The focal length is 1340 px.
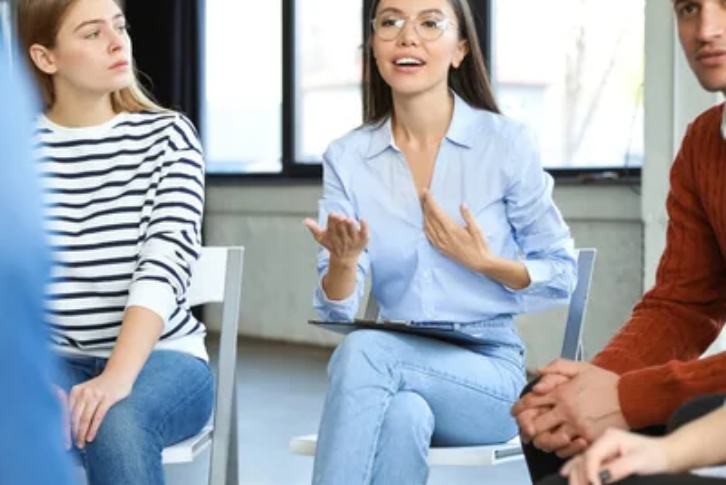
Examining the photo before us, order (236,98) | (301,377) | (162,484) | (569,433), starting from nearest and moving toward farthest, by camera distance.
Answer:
(569,433) → (162,484) → (301,377) → (236,98)

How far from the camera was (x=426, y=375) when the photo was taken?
7.44ft

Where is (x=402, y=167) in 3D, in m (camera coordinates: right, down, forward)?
(0.08, -0.15, 2.61)

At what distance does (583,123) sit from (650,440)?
4.91 meters

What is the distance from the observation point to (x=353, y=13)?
740cm

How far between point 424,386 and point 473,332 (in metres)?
0.26

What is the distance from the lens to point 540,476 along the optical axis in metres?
1.96

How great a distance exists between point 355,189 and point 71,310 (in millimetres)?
590

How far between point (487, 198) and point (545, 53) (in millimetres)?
3837

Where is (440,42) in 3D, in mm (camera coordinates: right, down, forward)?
(152, -390, 2597)

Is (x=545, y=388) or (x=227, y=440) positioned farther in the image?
(x=227, y=440)

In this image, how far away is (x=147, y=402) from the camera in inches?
89.3

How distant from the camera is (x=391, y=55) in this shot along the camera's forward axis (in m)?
2.59

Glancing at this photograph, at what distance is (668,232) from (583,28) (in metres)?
4.22

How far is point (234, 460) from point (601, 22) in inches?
156

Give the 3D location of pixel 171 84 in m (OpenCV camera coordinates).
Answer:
(-1.16, -0.96, 8.14)

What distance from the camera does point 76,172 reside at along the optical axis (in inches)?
97.4

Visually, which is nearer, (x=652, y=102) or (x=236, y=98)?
(x=652, y=102)

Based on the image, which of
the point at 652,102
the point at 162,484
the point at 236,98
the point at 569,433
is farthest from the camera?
the point at 236,98

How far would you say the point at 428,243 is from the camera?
251 cm

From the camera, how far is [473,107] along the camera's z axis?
2.69m

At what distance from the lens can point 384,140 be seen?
2.63 metres
